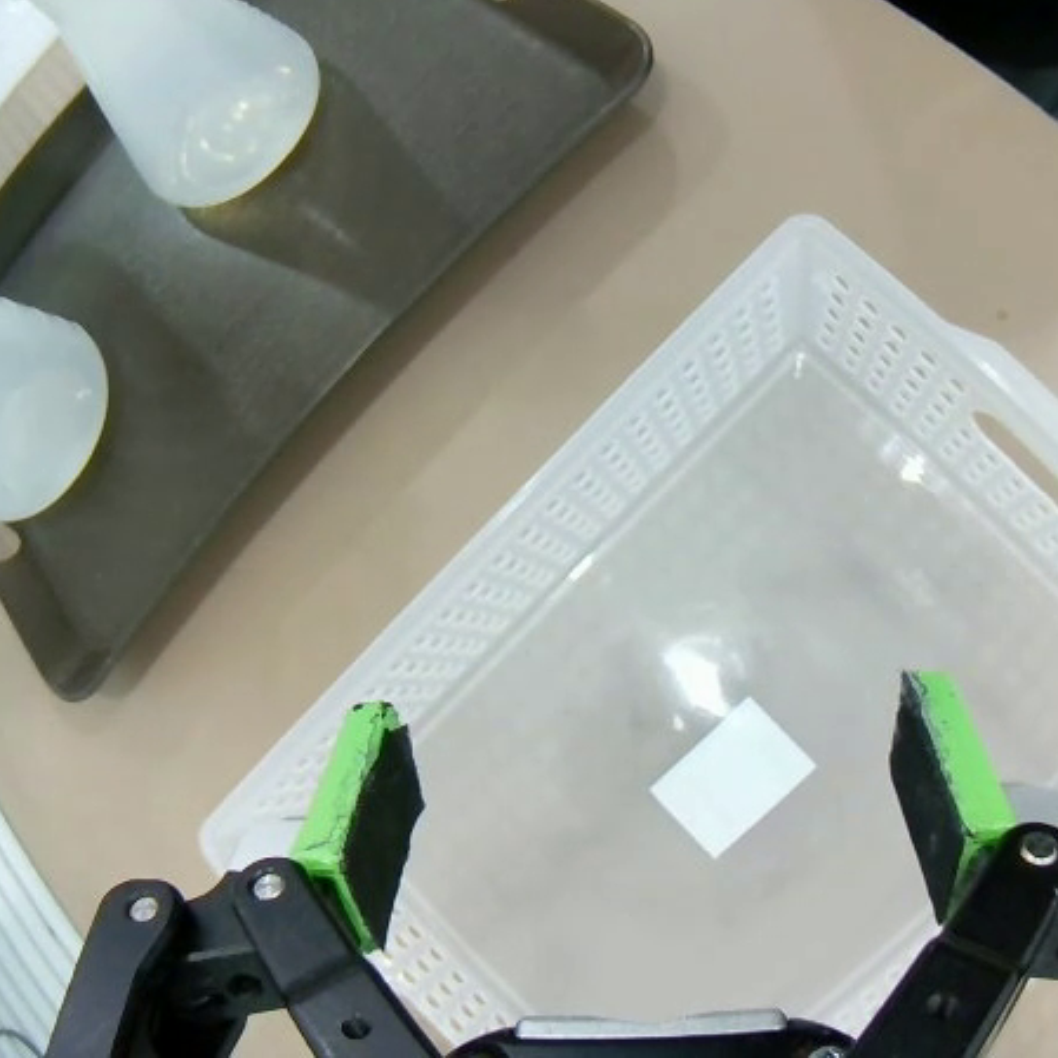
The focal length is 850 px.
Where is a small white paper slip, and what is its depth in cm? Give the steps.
Location: (745, 764)
Endpoints: (681, 826), (783, 731)
Span in pixels = sqrt((783 - 681)^2 + (826 - 731)^2) = 139 px
Actual span: about 5.2 cm
Distance from the camera = focal length * actual span / span in pixels = 850 * 5.2 / 139 = 31.8 cm
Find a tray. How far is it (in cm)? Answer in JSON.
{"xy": [227, 314], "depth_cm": 35.6}
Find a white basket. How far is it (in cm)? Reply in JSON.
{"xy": [788, 505], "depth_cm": 30.9}
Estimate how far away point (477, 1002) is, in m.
0.288
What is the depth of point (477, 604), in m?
0.276
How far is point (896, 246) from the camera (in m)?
0.318
